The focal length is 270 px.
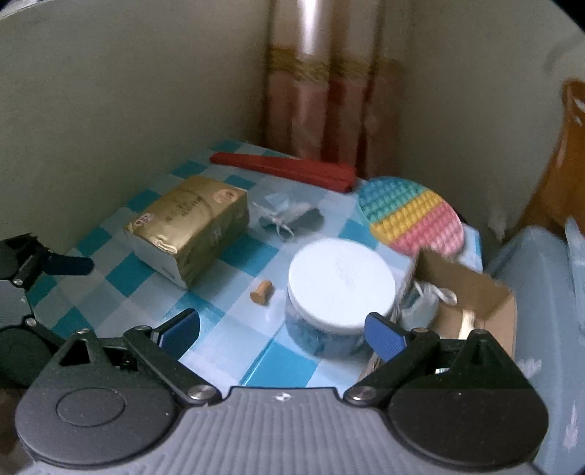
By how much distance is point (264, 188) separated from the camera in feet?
1.473

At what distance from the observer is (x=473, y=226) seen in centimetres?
101.4

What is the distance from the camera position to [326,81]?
18.49 inches

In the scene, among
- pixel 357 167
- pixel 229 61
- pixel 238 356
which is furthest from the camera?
pixel 357 167

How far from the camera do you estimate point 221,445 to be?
0.037 metres

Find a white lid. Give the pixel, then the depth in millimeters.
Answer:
(342, 281), 233 millimeters

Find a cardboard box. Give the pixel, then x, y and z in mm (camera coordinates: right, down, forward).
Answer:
(471,292), at (219, 49, 260)

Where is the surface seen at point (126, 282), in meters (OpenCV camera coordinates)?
(-0.196, 0.039, 0.300)

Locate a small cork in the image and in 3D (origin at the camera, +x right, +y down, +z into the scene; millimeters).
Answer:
(259, 292), at (-25, 45, 289)

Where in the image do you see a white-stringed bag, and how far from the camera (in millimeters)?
[423,302], 236 millimeters

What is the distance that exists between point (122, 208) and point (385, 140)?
0.876m

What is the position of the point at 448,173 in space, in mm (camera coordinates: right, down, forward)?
(689, -325, 951)

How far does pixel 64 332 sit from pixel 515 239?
1.242 m

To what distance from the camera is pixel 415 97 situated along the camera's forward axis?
0.842 meters

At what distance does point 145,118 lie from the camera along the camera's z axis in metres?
0.368

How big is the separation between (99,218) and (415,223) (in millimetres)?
509

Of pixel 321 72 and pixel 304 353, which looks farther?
pixel 321 72

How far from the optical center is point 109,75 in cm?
26.6

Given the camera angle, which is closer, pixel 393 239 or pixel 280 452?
pixel 280 452

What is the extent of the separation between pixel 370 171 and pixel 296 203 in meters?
0.524

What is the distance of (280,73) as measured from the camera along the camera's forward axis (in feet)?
1.814

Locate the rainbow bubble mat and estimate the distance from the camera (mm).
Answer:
(409, 215), 409 mm
